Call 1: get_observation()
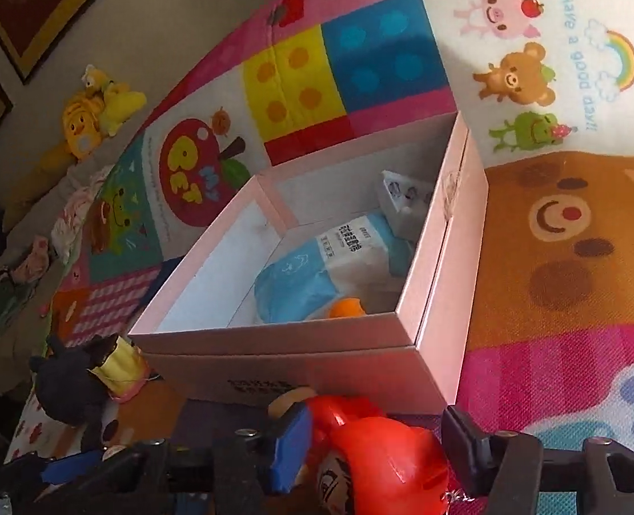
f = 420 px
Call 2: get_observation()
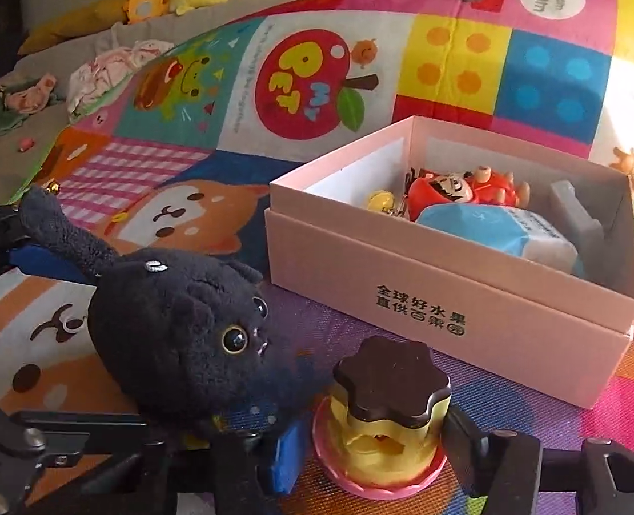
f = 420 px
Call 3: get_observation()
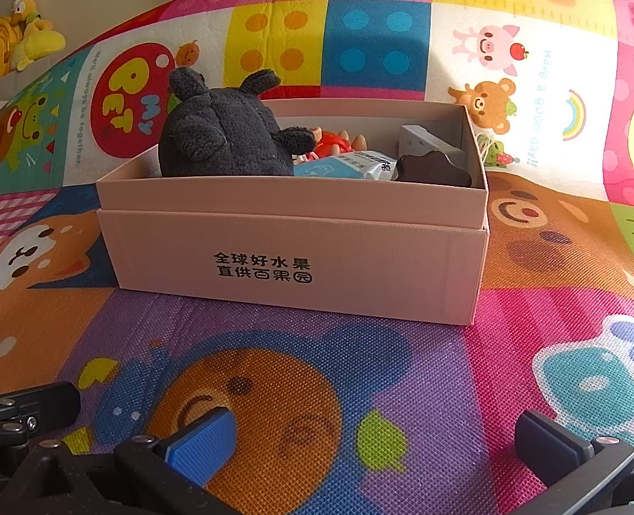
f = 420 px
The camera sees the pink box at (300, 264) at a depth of 19.3 centimeters.
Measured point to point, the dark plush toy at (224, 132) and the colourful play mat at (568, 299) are 19.5 centimeters apart.
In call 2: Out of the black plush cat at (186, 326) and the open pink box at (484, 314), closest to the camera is the black plush cat.
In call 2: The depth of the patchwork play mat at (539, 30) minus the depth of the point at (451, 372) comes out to 13.0 centimeters.
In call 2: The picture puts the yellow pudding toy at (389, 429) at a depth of 10.7 centimeters.
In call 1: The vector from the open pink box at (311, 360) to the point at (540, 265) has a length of 13.8 centimeters.
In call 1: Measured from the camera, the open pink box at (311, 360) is 18.3 centimeters away.
